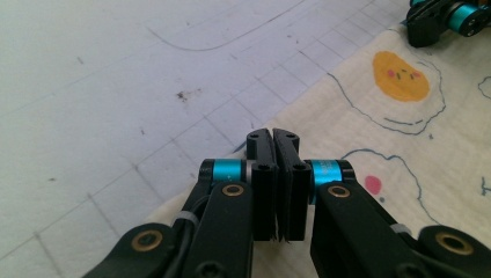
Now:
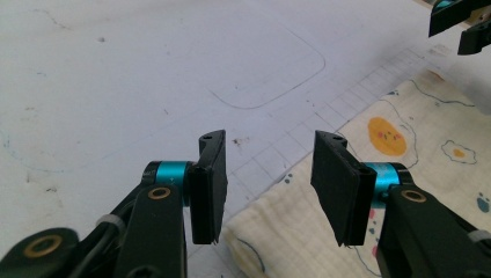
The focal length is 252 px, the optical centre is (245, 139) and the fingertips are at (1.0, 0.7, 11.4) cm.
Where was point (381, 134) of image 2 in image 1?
[392, 73]
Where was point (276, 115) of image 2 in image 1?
[242, 57]
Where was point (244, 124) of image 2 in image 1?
[196, 71]
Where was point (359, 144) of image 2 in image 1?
[358, 89]
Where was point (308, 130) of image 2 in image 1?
[289, 74]
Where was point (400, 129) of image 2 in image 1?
[417, 66]
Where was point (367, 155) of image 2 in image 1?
[371, 104]
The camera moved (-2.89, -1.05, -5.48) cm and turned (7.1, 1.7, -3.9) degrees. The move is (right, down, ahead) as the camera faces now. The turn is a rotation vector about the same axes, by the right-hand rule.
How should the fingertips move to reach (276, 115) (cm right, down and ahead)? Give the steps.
Same point in image 1: (242, 57)
Lens distortion: small
With the camera's turn undone = (242, 57) rotated by (-7.1, -1.7, 3.9) degrees = (239, 90)
Parallax in x = 239 − 276 = -37 px
Pixels from centre = 239 − 245 = -6 px
Depth = (focal length × move right − pixels from centre × move ahead) ÷ parallax = (252 × (-2.89) − (-6) × (-5.48)) ÷ (-37) = (-728.28 − 32.88) ÷ (-37) = -761.16 ÷ (-37) = 20.6 cm
Right of the camera = (x − centre x) × depth ÷ focal length = (276 − 245) × 20.6 ÷ 252 = 2.5 cm
Down from the camera = (y − centre y) × depth ÷ focal length = (115 − 139) × 20.6 ÷ 252 = -2.0 cm
From the fingertips = (right, down, depth) − fingertips = (2.5, -2.0, 20.6) − (1.0, 0.7, 11.4) = (1.5, -2.7, 9.2) cm
If I closed now, would that point be between the fingertips? no
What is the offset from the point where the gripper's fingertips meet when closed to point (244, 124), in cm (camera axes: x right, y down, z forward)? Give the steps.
Same point in image 1: (196, 71)
Lens distortion: small
With the camera's turn undone = (196, 71) rotated by (-7.1, -1.7, 3.9) degrees = (193, 100)
Parallax in x = 193 − 244 = -51 px
Pixels from centre = 193 − 245 = -52 px
Depth = (focal length × move right − pixels from centre × move ahead) ÷ parallax = (252 × (-2.89) − (-52) × (-5.48)) ÷ (-51) = (-728.28 − 284.96) ÷ (-51) = -1013.24 ÷ (-51) = 19.9 cm
Right of the camera = (x − centre x) × depth ÷ focal length = (244 − 245) × 19.9 ÷ 252 = -0.1 cm
Down from the camera = (y − centre y) × depth ÷ focal length = (124 − 139) × 19.9 ÷ 252 = -1.2 cm
From the fingertips = (right, down, depth) − fingertips = (-0.1, -1.2, 19.9) − (1.0, 0.7, 11.4) = (-1.1, -1.9, 8.5) cm
If I closed now, would that point be between the fingertips? no
